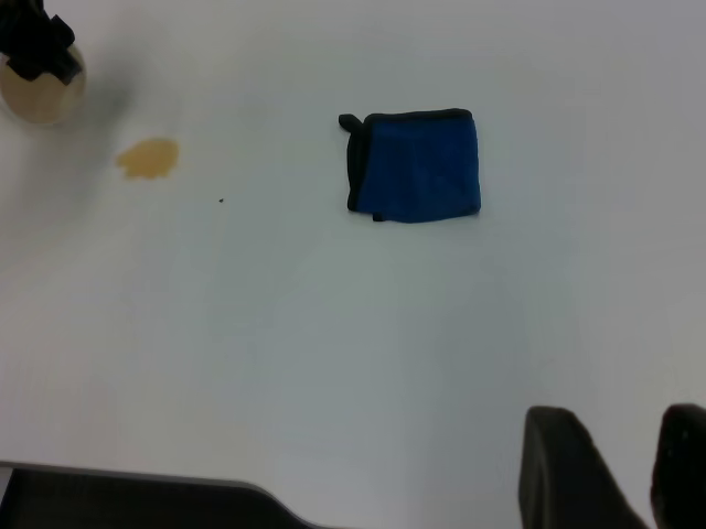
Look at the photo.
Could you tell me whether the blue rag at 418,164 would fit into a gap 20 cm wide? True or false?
true
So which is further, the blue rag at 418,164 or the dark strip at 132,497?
blue rag
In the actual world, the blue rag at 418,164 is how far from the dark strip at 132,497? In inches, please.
13.7
